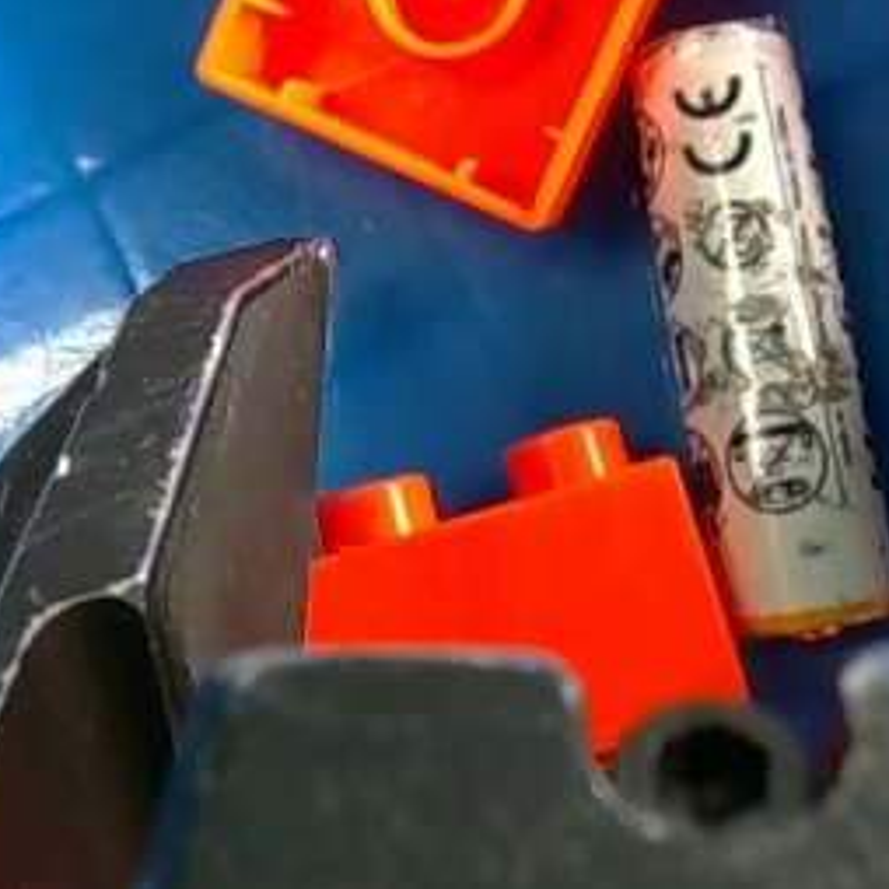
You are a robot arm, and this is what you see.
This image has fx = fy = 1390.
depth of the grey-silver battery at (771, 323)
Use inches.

From the lens, the grey-silver battery at (771, 323) is about 4.8 inches away.

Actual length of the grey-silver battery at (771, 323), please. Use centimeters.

The longest measurement of the grey-silver battery at (771, 323) is around 5.5 centimeters.

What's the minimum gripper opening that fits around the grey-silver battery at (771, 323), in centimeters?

The grey-silver battery at (771, 323) has a width of 1.6 centimeters.

